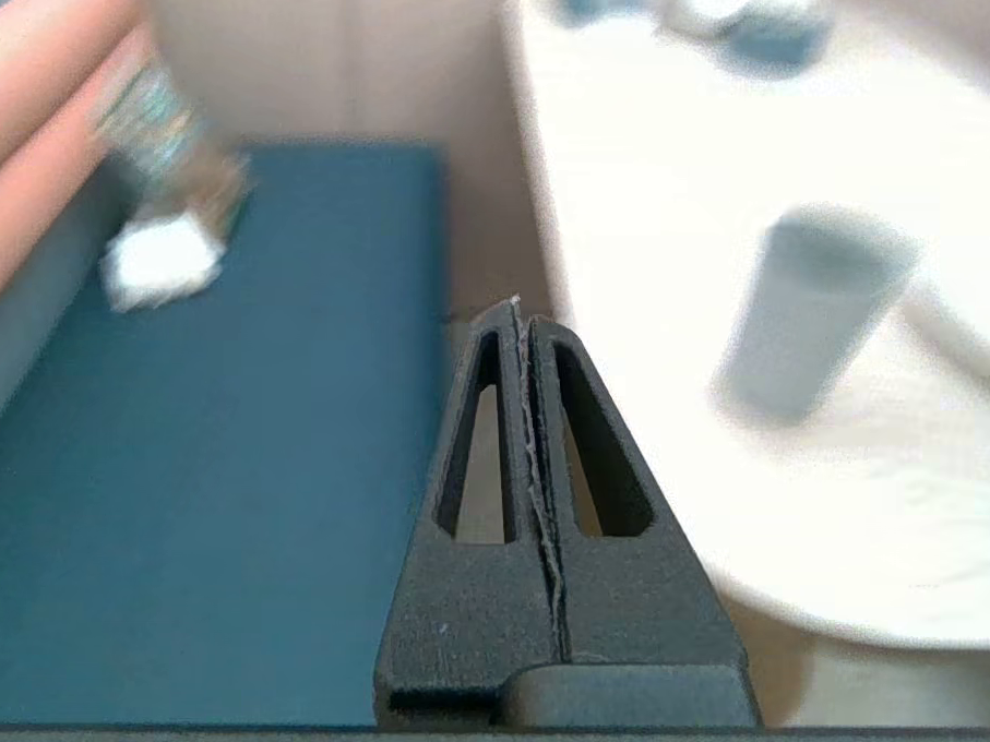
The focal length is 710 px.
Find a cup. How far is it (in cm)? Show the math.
Location: (809, 309)
Edge pixels: (750, 293), (866, 337)
Apparent size = sqrt((866 - 750)**2 + (337 - 293)**2) = 124 px
Actual size ~ 6.8 cm
Distance from the camera = focal length * actual size / apparent size = 710 * 6.8 / 124 = 38.9 cm
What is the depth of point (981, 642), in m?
0.365
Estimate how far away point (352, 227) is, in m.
1.226
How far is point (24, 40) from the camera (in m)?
0.871
